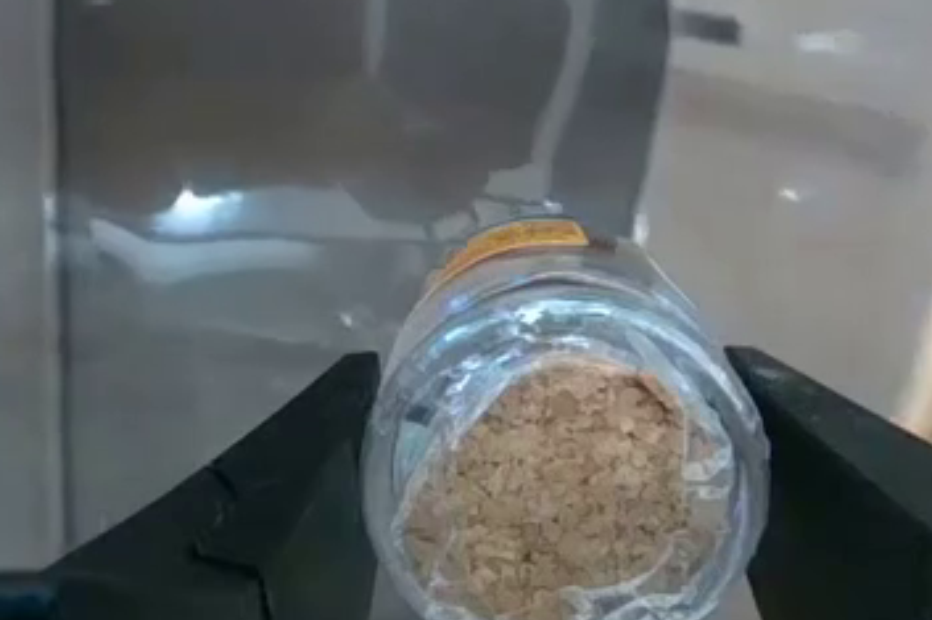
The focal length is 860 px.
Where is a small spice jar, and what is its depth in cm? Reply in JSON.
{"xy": [568, 447], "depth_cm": 8.4}
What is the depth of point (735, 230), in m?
0.208
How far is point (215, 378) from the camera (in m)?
0.191
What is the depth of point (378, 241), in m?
0.189
